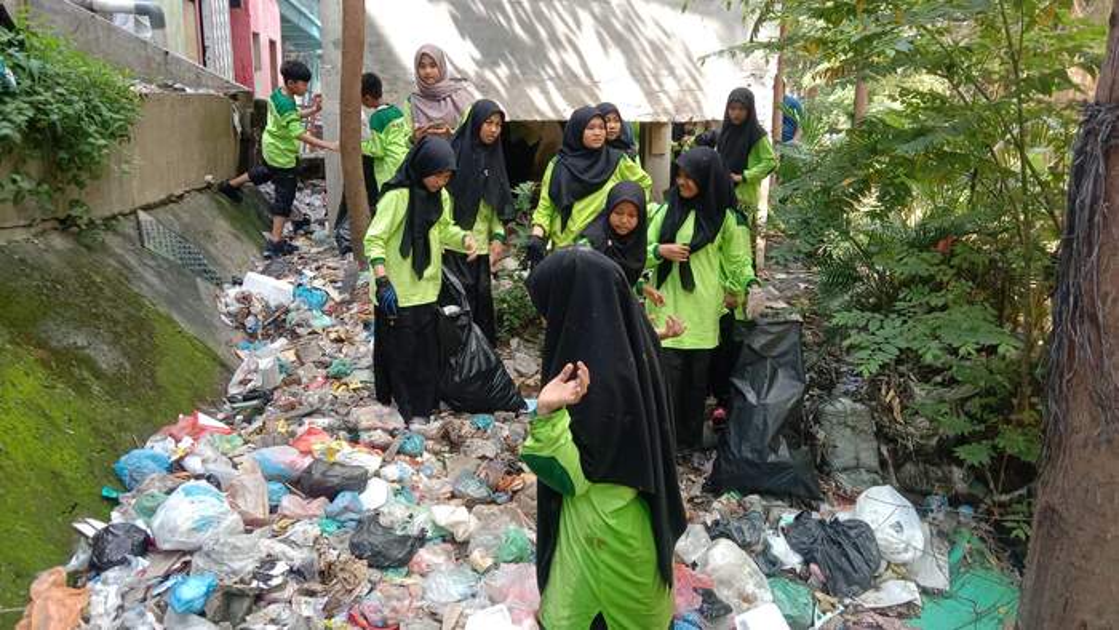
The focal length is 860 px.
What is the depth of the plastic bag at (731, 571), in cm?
339.8
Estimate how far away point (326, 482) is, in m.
3.68
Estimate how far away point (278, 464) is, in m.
3.74
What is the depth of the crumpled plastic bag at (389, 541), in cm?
332.0
